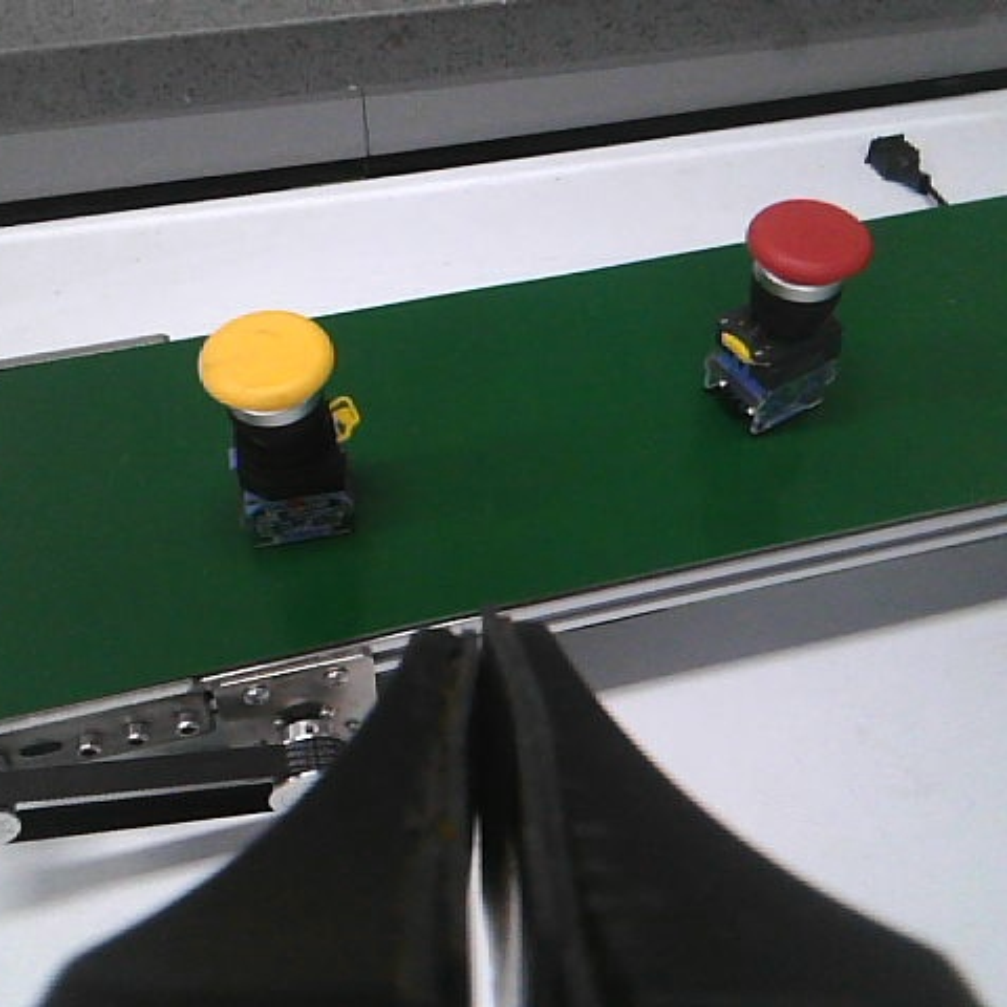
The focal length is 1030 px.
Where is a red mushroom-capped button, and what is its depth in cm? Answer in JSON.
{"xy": [810, 242], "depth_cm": 32.4}
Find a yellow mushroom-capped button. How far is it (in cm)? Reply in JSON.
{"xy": [265, 361], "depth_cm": 28.6}
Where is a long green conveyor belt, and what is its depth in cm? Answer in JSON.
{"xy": [544, 452], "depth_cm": 37.0}
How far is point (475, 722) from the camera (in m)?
0.097
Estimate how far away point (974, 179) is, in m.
0.591
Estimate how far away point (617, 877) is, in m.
0.065
